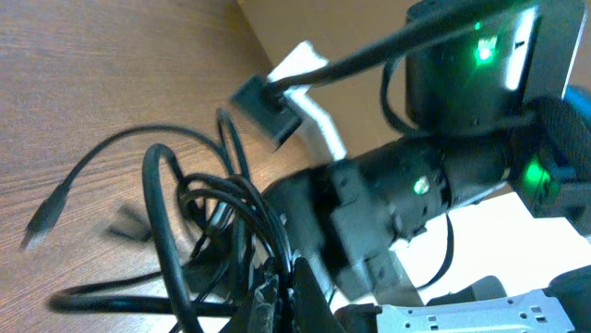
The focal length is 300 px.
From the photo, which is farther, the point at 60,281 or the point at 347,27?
the point at 347,27

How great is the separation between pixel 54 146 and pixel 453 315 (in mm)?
481

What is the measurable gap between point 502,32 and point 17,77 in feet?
1.435

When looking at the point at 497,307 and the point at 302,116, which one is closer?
the point at 302,116

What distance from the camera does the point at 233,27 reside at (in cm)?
82.0

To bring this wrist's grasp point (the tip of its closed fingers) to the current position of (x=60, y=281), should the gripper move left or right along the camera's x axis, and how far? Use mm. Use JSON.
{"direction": "left", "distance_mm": 218}

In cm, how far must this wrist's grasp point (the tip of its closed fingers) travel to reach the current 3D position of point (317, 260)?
6.0

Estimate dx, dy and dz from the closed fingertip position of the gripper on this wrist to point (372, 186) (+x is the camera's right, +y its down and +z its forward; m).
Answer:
(0.043, -0.023, 0.070)

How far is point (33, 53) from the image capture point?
345 mm

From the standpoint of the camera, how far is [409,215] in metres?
0.168

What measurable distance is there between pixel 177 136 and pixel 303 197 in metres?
0.377

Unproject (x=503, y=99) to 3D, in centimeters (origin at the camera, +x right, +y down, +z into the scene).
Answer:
(10.6, -3.5, 15.3)

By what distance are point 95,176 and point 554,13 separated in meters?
0.413

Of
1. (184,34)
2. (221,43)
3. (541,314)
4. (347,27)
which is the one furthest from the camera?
(347,27)

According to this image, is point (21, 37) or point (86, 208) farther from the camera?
point (21, 37)

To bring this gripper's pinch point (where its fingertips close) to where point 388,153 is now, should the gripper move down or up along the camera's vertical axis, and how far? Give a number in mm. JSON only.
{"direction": "up", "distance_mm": 42}

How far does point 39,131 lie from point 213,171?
0.238 m

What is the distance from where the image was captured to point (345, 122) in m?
0.878

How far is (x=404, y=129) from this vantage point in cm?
18.6

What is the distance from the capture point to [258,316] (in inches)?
2.36

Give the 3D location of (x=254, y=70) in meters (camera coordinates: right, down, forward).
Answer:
(-0.113, -0.259, 0.806)

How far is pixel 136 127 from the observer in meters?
0.418

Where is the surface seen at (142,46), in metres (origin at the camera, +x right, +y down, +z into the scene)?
(-0.258, -0.202, 0.499)

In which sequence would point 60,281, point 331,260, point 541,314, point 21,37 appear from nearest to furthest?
point 331,260 → point 60,281 → point 541,314 → point 21,37

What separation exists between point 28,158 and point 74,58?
161 mm

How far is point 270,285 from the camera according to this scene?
7.3 centimetres

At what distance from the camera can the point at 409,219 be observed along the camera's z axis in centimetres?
16.9
